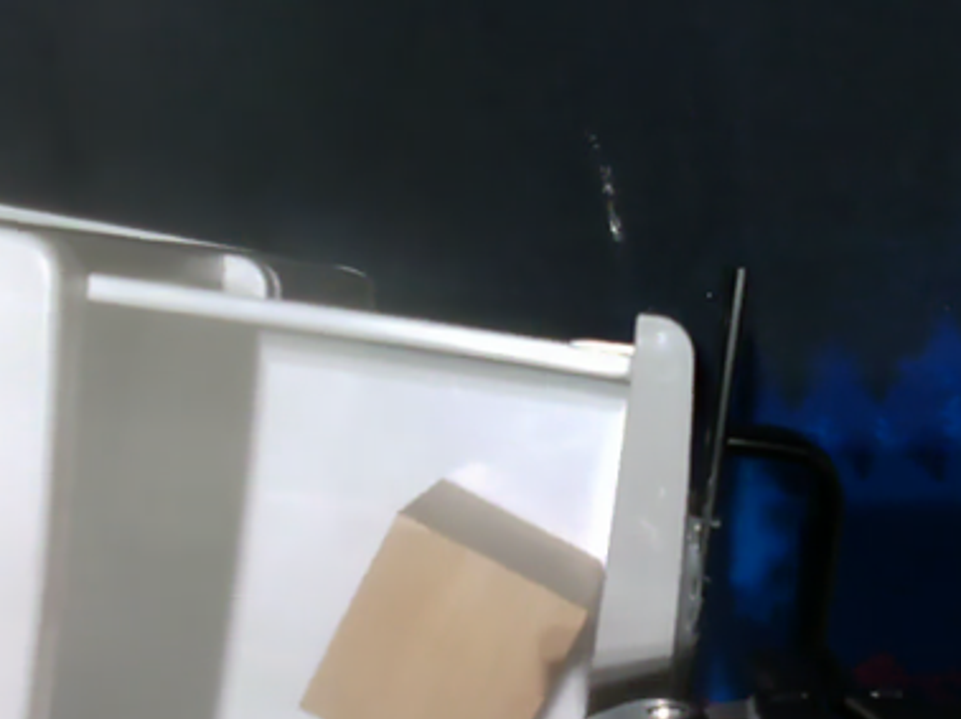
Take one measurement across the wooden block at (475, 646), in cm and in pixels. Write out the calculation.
Physical span ≈ 4.8 cm
Endpoints: (359, 586), (551, 686)
Span in the image = √((551 − 359)² + (686 − 586)²) = 216 px
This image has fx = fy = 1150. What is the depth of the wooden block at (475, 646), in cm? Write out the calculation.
Depth = focal length × physical span / span in the image = 1150 × 4.8 / 216 = 25.6 cm
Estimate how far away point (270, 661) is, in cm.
30.8
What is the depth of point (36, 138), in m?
0.409
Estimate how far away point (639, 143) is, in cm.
39.3
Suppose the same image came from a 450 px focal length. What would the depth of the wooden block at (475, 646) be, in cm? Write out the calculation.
Depth = focal length × physical span / span in the image = 450 × 4.8 / 216 = 10.0 cm
